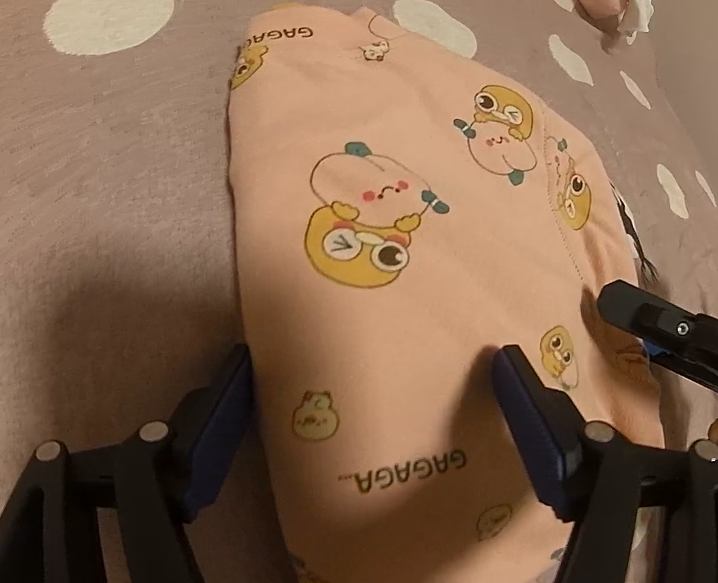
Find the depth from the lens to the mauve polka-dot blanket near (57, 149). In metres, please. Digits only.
0.102

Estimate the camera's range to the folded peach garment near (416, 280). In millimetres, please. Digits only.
119

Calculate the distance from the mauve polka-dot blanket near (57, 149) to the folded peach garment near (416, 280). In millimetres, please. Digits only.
130

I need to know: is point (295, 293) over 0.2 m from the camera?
nope

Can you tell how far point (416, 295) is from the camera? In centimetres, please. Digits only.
11.7

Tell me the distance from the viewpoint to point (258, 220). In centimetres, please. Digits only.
11.6

